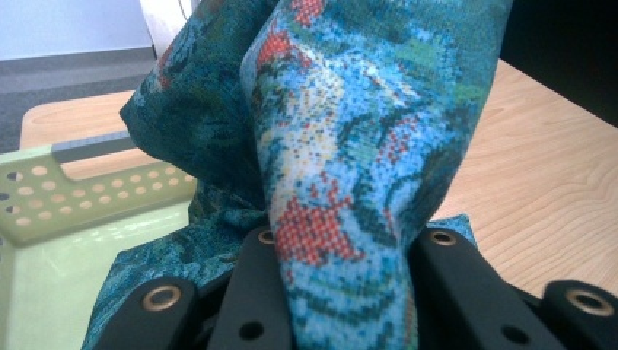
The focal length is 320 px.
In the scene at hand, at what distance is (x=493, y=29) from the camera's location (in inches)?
3.14

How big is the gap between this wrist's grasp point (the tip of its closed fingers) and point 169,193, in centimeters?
24.5

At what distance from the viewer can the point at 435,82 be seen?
71mm

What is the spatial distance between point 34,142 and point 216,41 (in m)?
0.38

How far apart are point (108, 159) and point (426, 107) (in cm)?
36.7

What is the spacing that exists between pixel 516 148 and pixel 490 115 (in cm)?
7.3

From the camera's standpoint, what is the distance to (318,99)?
0.07m

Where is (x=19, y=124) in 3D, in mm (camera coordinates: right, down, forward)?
(-1103, -190, 1201)

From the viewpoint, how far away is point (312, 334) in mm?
54

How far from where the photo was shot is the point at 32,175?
239mm

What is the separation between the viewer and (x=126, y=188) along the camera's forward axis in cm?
28.4

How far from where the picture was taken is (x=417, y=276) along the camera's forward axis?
0.244 ft

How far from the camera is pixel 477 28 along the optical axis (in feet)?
0.25

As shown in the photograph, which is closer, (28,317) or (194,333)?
(194,333)

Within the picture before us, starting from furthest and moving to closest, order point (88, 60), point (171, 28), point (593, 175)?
1. point (171, 28)
2. point (88, 60)
3. point (593, 175)

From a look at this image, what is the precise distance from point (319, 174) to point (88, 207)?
29.4cm

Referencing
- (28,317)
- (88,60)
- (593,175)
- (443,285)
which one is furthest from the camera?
(88,60)

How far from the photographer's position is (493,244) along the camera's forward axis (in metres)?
0.32

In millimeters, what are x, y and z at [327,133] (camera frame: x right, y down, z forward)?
(4, -8, 63)

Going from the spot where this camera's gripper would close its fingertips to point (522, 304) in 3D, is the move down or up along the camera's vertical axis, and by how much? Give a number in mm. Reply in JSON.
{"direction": "down", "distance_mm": 17}

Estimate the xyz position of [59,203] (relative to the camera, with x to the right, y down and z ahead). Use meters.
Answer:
(-0.208, 0.024, 0.262)

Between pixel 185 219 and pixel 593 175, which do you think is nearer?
pixel 185 219

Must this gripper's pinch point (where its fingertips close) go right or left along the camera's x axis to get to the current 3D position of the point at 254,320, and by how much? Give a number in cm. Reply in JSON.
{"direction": "left", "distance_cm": 2.0}

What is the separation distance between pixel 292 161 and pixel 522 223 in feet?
1.24

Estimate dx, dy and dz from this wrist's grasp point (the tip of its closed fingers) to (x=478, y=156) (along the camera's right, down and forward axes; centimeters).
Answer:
(21.7, -3.0, 30.5)

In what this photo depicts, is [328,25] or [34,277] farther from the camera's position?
[34,277]

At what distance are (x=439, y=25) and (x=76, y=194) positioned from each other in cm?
30.1
